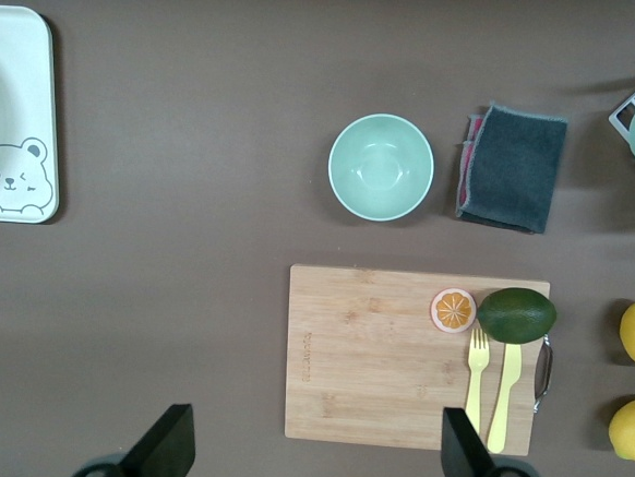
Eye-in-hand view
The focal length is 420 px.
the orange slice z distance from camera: 532 millimeters
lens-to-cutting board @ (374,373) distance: 553 millimeters
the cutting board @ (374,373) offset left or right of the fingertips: right 47 millimeters
